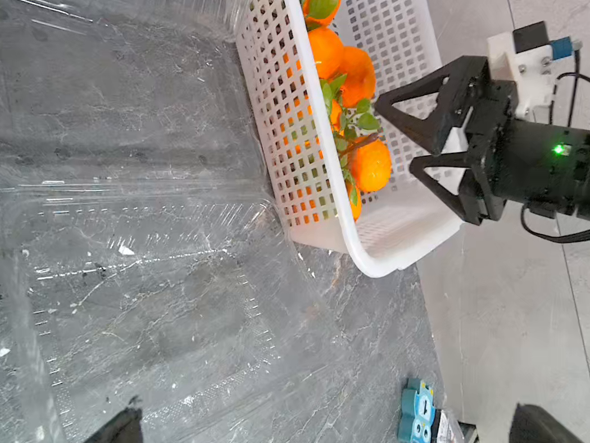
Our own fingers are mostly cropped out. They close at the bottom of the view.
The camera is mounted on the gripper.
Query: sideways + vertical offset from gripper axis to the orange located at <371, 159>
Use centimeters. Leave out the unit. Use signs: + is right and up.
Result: [+3.9, -2.5]
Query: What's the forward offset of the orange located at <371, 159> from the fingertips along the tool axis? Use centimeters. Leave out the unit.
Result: 28.3
